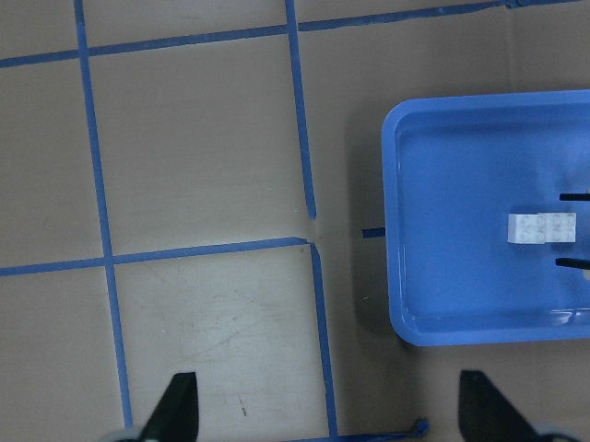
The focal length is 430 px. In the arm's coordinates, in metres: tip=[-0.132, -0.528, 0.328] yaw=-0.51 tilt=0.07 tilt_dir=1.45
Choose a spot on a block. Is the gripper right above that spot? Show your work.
Block: pixel (525, 227)
Where the gripper would land: (316, 259)
Offset right in the picture ≈ 0.229 m
Offset up in the picture ≈ 0.037 m
Picture right, in the arm's axes = (cos(yaw), sin(yaw)) = (cos(-0.51), sin(-0.51)) = (0.873, -0.488)
Picture up, in the arm's axes = (-sin(yaw), cos(yaw)) = (0.488, 0.873)
Move = offset right × picture right + offset up × picture up = 0.229 × (0.873, -0.488) + 0.037 × (0.488, 0.873) = (0.218, -0.079) m
Target = tip + move = (-0.132, -0.528) + (0.218, -0.079) = (0.086, -0.607) m
Distance to move = √(0.218² + (-0.079)²) = 0.232 m
Lined up (within 0.02 m)? 0.232 ≥ 0.02, so no
